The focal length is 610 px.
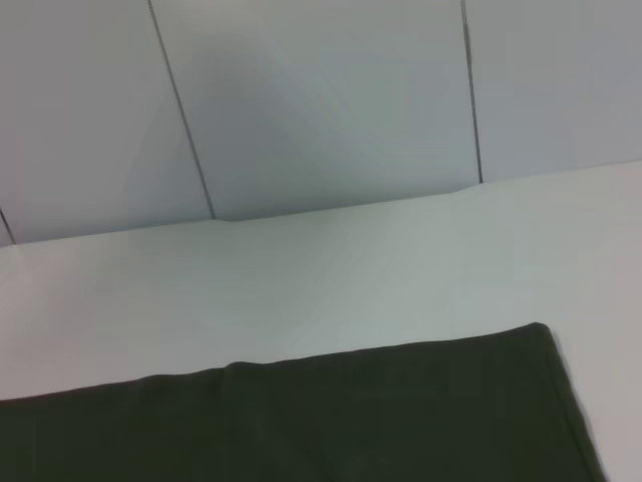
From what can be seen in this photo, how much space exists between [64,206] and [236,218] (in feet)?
0.928

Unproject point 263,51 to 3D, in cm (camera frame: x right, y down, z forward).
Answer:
(-8.2, -24.9, 79.5)

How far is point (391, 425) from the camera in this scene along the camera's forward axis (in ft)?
1.400

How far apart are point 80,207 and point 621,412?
82.2 centimetres

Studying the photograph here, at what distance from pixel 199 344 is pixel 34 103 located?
0.527 m

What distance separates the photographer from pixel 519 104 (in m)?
0.770

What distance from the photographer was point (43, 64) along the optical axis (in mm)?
864

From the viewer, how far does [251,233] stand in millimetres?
840

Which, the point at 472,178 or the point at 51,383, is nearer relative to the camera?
the point at 51,383

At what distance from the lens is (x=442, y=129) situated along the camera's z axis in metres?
0.796

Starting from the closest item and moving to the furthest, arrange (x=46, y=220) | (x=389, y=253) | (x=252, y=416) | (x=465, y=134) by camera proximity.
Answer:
(x=252, y=416), (x=389, y=253), (x=465, y=134), (x=46, y=220)

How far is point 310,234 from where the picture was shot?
0.791 meters

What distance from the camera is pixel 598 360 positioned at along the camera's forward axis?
0.447m

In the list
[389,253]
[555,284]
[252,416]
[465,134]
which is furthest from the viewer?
[465,134]

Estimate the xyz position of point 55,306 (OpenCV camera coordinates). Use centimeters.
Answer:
(-32.8, 7.7, 74.4)

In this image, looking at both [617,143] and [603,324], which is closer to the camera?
[603,324]

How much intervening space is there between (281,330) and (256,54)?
400 millimetres

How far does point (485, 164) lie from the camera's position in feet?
2.661

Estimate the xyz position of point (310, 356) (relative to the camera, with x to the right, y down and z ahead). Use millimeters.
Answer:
(-14, 99, 527)

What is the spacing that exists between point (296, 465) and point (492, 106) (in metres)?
0.540

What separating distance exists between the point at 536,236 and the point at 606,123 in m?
0.218

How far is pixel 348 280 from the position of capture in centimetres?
64.6

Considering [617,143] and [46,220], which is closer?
[617,143]
